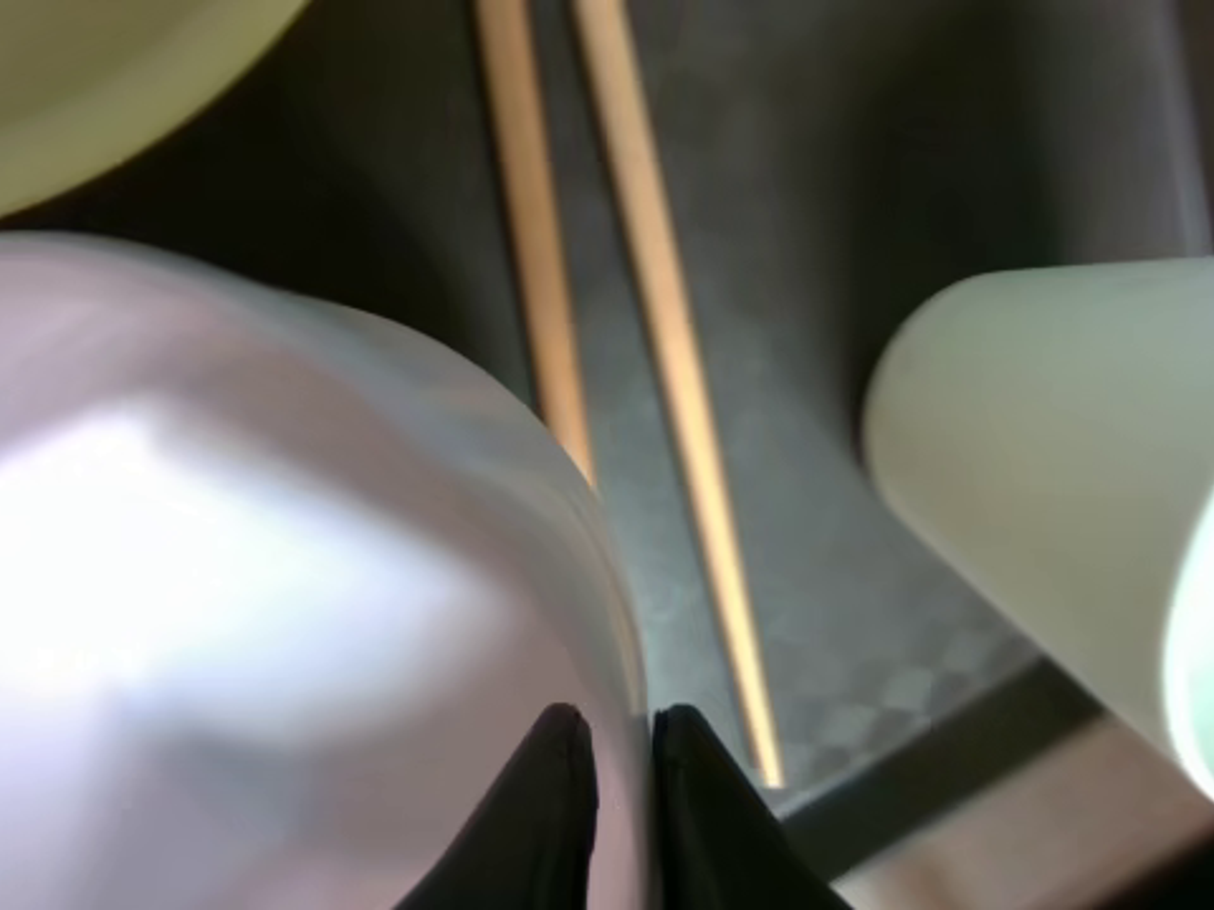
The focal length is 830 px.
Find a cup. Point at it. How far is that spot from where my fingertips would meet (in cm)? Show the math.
Where the fingertips would meet: pixel (605, 747), depth ≈ 9.5 cm
Cup: pixel (1144, 418), depth ≈ 10.1 cm
Ahead = object depth − fingertip depth = 10.1 − 9.5 = 0.6 cm
Right of the fingertips ≈ 6.7 cm
Down from the fingertips ≈ -3.8 cm
Distance = √(ahead² + right² + down²) = √(0.6² + 6.7² + (-3.8)²) = 7.7 cm
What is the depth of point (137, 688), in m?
0.13
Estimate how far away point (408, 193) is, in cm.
13.5
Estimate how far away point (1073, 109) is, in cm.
16.3
